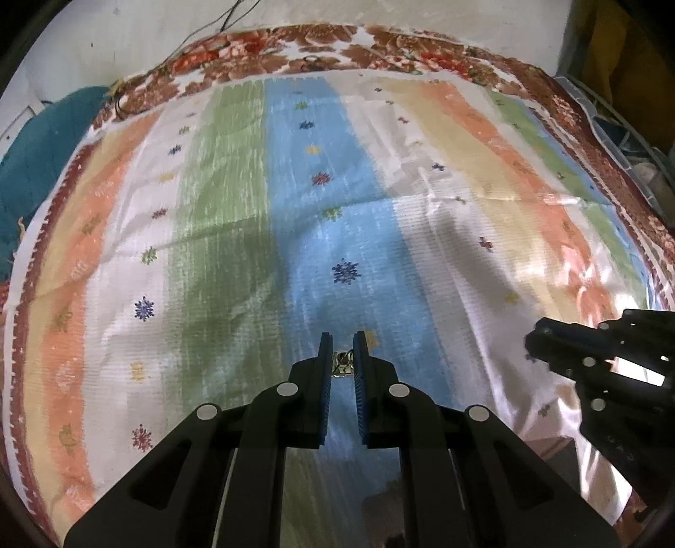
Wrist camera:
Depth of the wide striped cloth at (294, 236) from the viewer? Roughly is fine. 226 mm
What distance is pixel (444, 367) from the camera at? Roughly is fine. 180 mm
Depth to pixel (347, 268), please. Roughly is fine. 216 mm
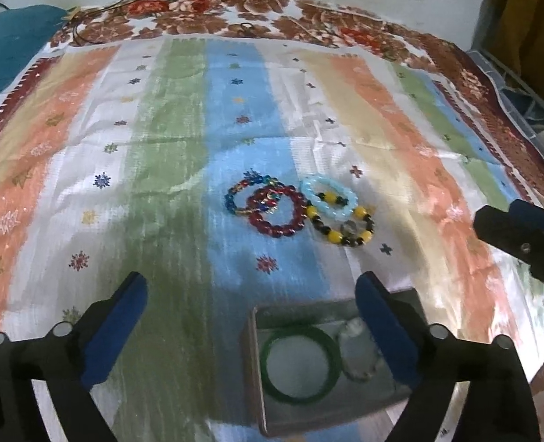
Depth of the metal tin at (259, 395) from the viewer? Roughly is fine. 139 mm
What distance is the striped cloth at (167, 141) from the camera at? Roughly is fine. 335 mm
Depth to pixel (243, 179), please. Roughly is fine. 323 mm
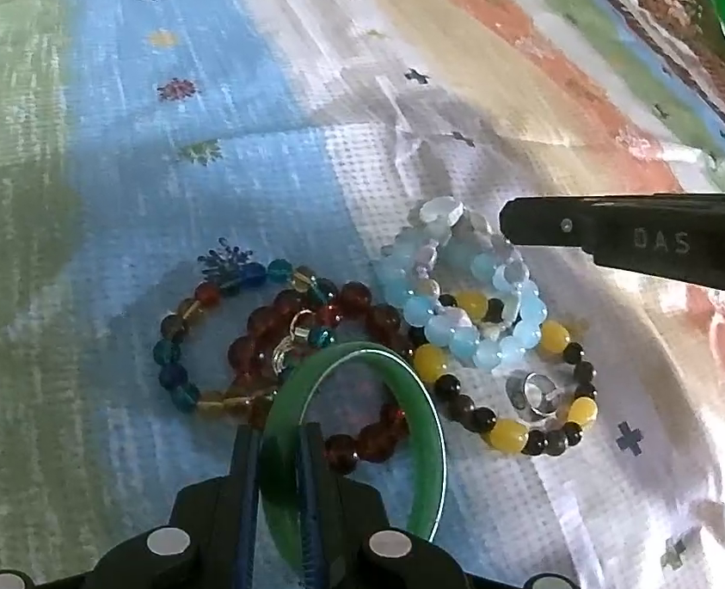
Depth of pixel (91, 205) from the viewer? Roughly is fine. 191 mm
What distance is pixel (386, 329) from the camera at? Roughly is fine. 199 mm
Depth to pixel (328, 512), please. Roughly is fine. 88 mm
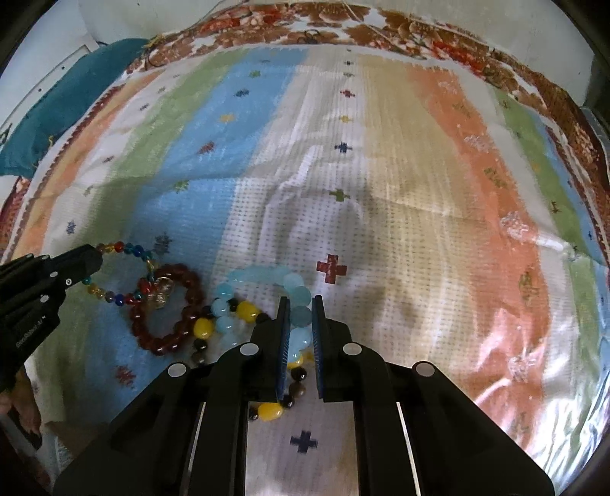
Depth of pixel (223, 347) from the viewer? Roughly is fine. 137 mm
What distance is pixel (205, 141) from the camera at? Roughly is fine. 224 mm
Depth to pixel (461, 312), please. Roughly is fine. 138 mm
